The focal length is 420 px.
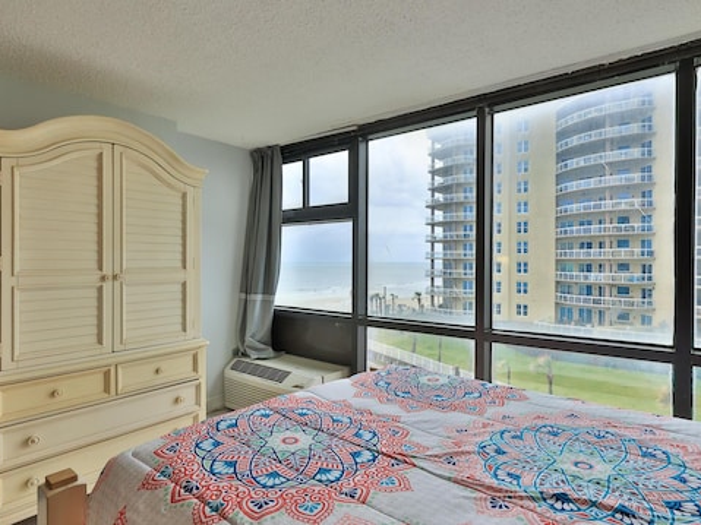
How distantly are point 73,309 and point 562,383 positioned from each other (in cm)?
273

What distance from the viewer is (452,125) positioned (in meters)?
2.85

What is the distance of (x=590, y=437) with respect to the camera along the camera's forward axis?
1339 mm

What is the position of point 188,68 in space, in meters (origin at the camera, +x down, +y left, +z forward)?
(-1.04, 0.86, 2.25)

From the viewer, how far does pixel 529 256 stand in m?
2.52

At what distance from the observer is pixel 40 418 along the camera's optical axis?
80.9 inches

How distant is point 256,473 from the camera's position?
3.73 ft

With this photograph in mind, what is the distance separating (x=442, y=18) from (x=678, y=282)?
1.71m

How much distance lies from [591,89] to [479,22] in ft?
3.05

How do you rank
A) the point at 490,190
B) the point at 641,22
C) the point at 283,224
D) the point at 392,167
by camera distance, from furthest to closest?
the point at 283,224, the point at 392,167, the point at 490,190, the point at 641,22

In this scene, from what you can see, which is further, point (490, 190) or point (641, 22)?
point (490, 190)

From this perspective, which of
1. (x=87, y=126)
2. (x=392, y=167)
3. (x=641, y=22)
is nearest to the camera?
(x=641, y=22)

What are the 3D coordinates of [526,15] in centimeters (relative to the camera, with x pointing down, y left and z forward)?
(-105, -74, 173)

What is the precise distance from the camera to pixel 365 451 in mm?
1274

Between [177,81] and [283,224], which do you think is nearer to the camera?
[177,81]

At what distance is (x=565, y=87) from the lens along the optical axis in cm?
231

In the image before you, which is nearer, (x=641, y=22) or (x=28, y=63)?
(x=641, y=22)

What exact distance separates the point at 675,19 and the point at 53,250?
10.1 ft

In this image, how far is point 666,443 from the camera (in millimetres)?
1297

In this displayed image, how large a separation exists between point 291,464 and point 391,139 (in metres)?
2.56

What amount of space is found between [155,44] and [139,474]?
1.86 meters

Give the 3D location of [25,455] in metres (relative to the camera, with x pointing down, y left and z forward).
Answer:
(0.91, 1.53, 2.01)

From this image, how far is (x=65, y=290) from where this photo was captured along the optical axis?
7.08 feet
